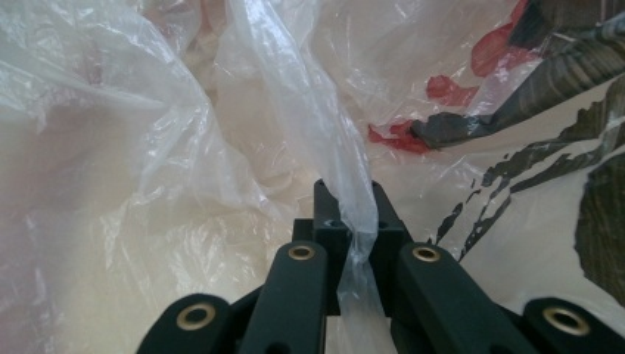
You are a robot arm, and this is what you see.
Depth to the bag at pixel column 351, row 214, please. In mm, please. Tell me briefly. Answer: 83 mm.
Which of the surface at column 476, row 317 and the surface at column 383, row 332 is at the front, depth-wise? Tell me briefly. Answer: The surface at column 476, row 317 is nearer.
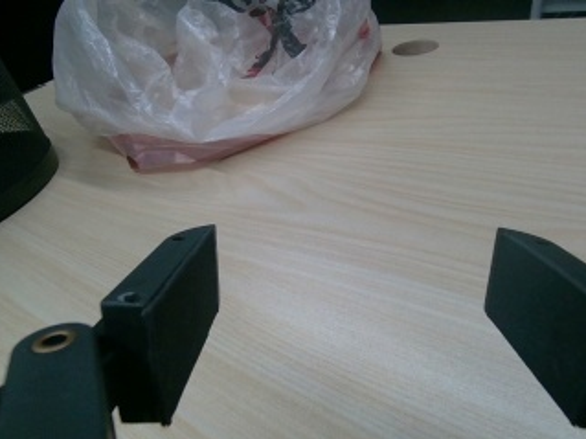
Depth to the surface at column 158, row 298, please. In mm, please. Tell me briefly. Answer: 68 mm.
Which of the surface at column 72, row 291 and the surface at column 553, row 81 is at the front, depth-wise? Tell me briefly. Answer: The surface at column 72, row 291 is nearer.
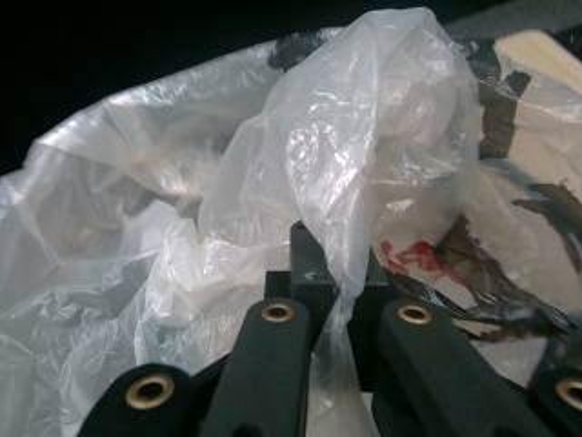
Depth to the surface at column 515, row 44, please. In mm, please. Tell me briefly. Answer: 587 mm.
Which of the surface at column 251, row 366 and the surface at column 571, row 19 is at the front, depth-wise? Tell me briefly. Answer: The surface at column 251, row 366 is nearer.
